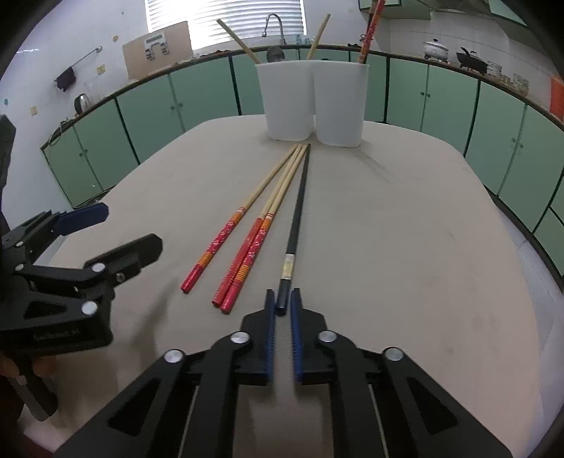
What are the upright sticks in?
The upright sticks are in the white cups.
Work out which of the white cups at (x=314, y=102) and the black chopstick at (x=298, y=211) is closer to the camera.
Out of the white cups at (x=314, y=102) and the black chopstick at (x=298, y=211), closest to the camera is the black chopstick.
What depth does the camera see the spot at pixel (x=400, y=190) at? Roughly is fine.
From where the picture was taken, the spot at pixel (x=400, y=190) is about 0.19 metres away.
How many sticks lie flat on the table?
There are four sticks lying on the table.
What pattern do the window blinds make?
Stripes
